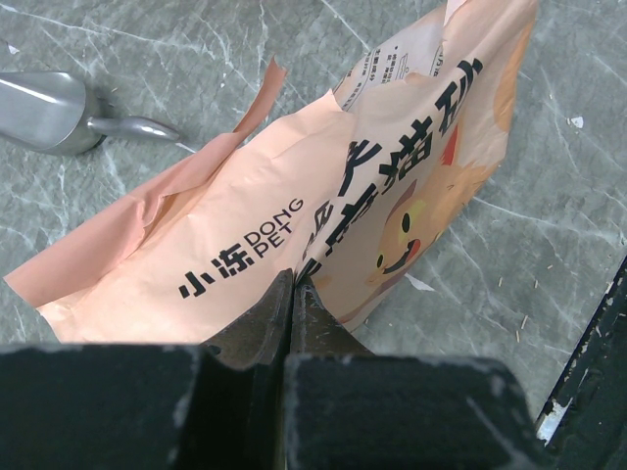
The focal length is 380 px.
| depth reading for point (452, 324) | 11 inches |
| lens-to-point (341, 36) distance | 14 inches |
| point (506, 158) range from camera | 12 inches |
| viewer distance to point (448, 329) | 11 inches |
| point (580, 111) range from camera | 12 inches |
